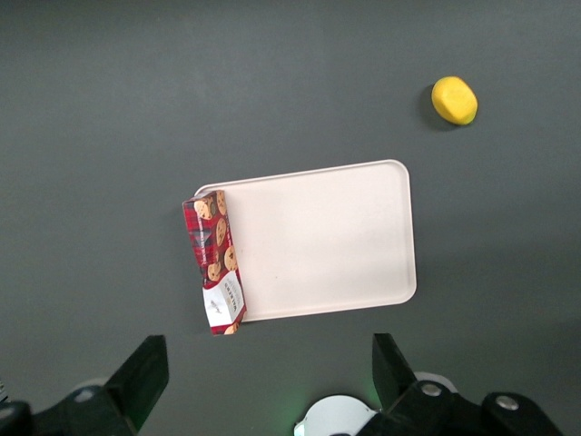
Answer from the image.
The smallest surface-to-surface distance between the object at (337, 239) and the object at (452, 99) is 9.3 centimetres.
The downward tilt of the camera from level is 77°.
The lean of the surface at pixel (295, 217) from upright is 89°.
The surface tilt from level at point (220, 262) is 77°.
